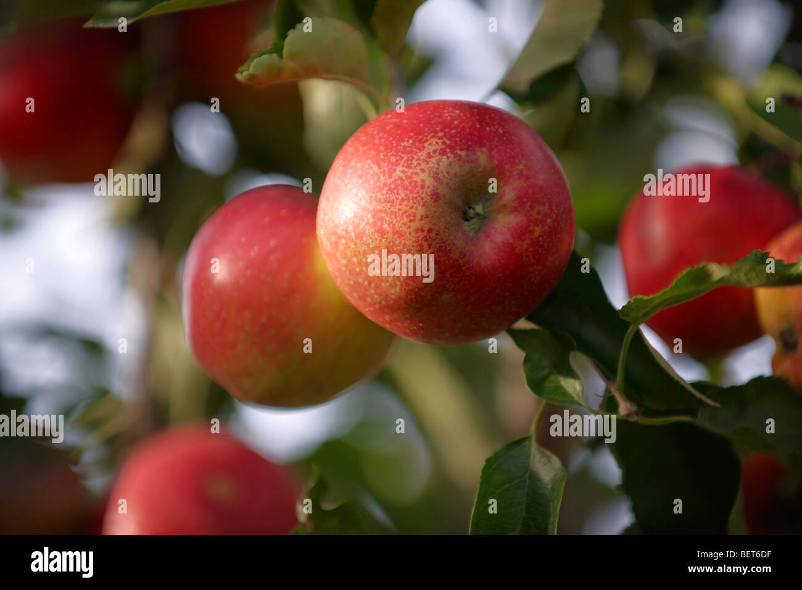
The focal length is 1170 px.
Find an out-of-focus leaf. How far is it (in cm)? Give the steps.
Position in the image: (607, 340)
Edge pixels: (556, 287), (689, 408)
Apparent size = sqrt((689 - 556)^2 + (408 - 287)^2) = 180 px
Actual size ≈ 5.4 cm
Depth = focal length * actual size / apparent size = 1170 * 5.4 / 180 = 35.1 cm
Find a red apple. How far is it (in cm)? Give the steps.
Position in the image: (445, 218)
Edge pixels: (318, 213), (572, 228)
Apparent size = sqrt((572 - 318)^2 + (228 - 213)^2) = 254 px
Actual size ≈ 7.2 cm
Depth = focal length * actual size / apparent size = 1170 * 7.2 / 254 = 33.2 cm
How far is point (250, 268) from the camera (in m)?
0.381
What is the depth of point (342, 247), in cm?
33.1
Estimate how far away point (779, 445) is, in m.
0.355
